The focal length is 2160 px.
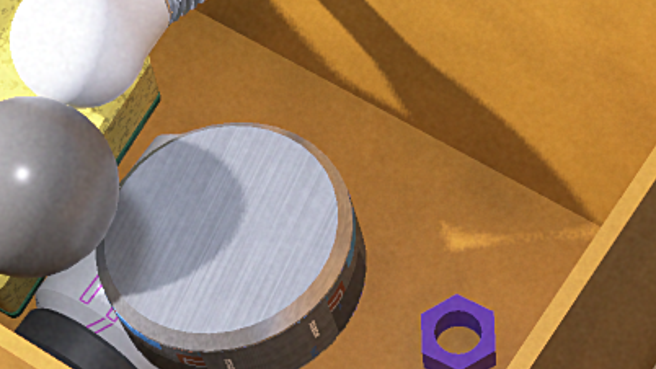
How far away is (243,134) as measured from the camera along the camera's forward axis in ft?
2.33

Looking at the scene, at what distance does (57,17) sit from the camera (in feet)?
2.27

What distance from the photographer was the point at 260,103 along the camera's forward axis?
82.9cm

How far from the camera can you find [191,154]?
710 millimetres
